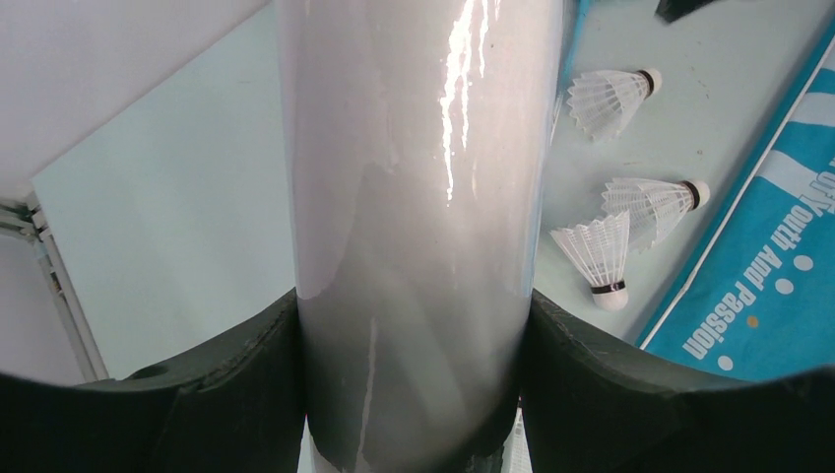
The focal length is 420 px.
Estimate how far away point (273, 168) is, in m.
0.450
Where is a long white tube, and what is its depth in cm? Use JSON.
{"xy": [418, 79], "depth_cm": 7.8}
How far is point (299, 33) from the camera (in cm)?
8.2
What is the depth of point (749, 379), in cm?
30.4
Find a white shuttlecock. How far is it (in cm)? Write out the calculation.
Pixel: (593, 243)
Opposite edges: (589, 222), (612, 310)
Apparent span = sqrt((612 - 589)**2 + (310 - 222)**2) = 91 px
Physical span ~ 7.2 cm
Distance from the camera = focal length * physical span / apparent span = 420 * 7.2 / 91 = 33.2 cm
